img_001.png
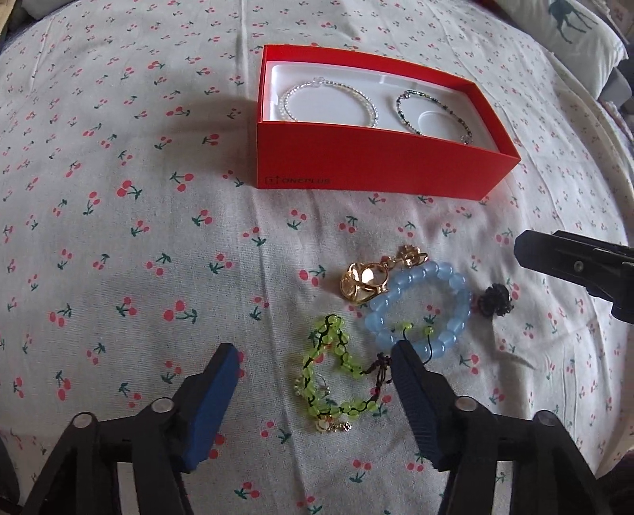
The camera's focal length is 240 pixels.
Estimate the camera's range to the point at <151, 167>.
The camera is 16.3 cm from the point at <151, 167>.
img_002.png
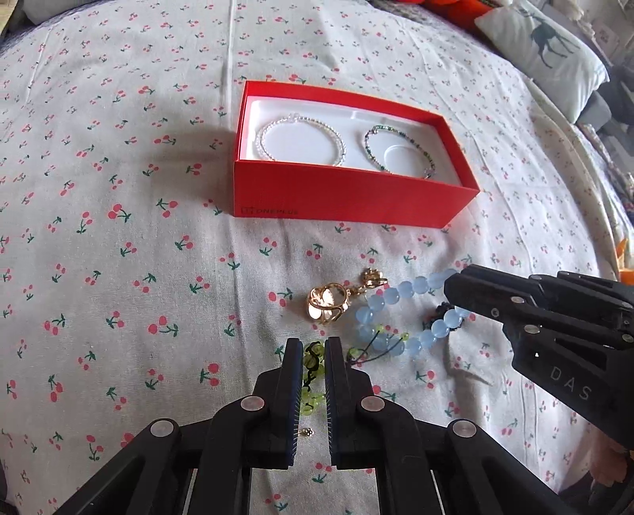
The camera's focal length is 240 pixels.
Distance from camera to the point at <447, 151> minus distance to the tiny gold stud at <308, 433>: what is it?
The gap is 7.8 cm.
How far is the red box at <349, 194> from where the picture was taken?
Maybe 19.2 cm.
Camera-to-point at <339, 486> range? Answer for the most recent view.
It's 13.7 cm away.
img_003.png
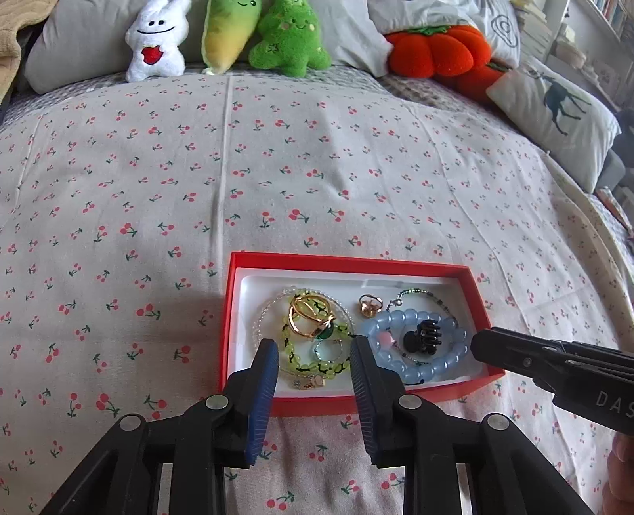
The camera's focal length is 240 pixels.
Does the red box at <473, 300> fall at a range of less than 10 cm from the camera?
Nope
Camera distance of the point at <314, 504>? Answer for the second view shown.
The point at <314, 504> sits about 12.9 cm away.
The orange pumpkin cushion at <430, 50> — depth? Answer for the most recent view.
56.0 cm.
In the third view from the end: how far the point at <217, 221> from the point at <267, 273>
It comes to 4.3 cm.
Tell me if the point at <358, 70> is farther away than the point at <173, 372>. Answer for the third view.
Yep
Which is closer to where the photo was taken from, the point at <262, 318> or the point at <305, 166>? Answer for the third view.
Should be the point at <262, 318>.
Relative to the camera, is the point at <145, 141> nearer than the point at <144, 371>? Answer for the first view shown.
Nope
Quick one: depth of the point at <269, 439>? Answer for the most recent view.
Somewhere near 16.6 cm.
